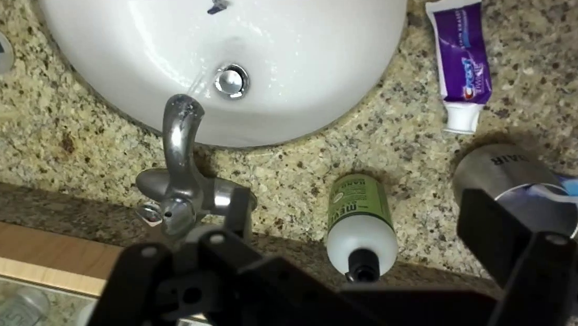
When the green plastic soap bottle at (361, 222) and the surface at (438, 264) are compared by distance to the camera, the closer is the green plastic soap bottle at (361, 222).
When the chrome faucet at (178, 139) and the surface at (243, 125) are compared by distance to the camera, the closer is the chrome faucet at (178, 139).
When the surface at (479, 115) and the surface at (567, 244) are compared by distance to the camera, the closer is the surface at (567, 244).
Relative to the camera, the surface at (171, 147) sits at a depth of 0.391 metres.
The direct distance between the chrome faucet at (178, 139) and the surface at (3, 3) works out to 0.267 metres.
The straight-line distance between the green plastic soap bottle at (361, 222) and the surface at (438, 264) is 0.203 metres.
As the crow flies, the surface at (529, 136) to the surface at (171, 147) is 0.383 metres.
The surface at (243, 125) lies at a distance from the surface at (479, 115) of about 0.302 metres.
